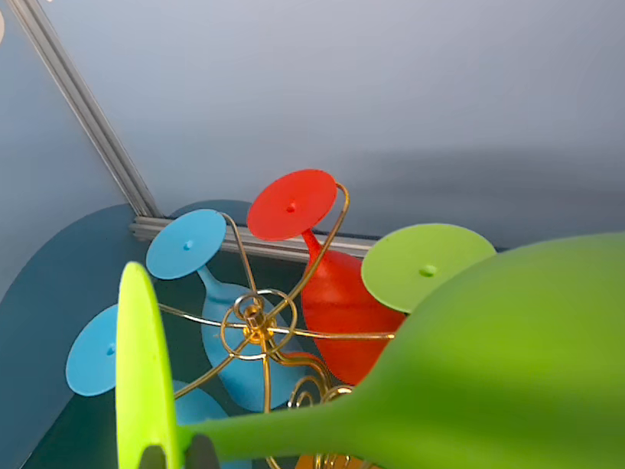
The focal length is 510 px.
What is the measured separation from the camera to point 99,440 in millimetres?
774

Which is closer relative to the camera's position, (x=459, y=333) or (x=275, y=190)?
(x=459, y=333)

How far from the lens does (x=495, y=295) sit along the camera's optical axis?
0.153m

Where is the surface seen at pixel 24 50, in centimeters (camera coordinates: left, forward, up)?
(49.9, 78.6, 30.1)

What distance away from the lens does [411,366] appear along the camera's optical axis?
143 mm

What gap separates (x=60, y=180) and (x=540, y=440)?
2.961 ft

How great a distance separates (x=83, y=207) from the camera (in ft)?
3.015

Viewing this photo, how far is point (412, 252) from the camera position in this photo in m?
0.369

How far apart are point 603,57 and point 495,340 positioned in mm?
465

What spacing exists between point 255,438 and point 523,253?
92 millimetres

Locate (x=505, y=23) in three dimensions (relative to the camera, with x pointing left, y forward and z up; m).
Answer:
(-0.168, 0.535, 0.186)

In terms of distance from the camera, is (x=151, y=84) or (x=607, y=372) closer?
(x=607, y=372)

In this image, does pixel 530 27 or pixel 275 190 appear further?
pixel 530 27

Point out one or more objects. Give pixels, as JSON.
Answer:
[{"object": "lime-green wine glass", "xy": [620, 404]}]

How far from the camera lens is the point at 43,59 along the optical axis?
0.808 m

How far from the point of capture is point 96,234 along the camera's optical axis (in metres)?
0.947

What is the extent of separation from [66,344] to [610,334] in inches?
37.23

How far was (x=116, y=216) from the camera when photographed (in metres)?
0.989
